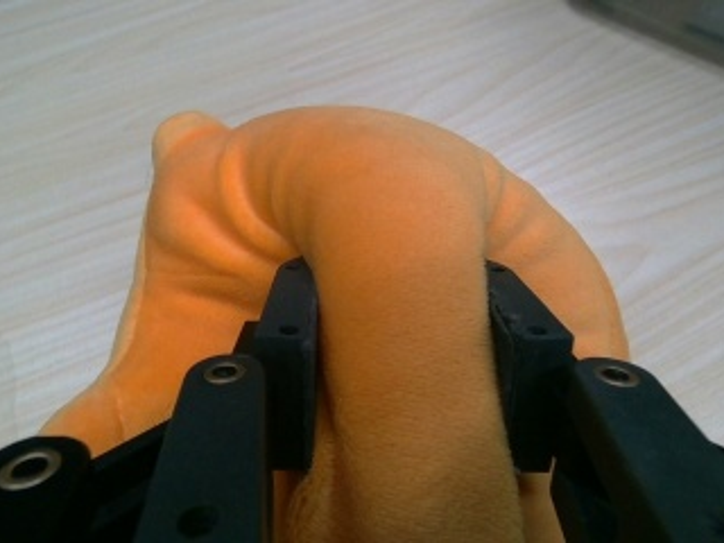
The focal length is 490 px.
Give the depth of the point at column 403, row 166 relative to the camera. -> It's roughly 98 millimeters from the lens.
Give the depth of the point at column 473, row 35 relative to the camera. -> It's roughly 294 millimeters from the lens.
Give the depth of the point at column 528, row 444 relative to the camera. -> It's roughly 80 millimeters from the lens.
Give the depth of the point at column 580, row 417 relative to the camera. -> It's roughly 69 millimeters from the lens.
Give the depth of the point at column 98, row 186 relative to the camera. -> It's roughly 249 millimeters from the lens.
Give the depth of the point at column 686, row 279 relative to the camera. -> It's roughly 205 millimeters from the lens.
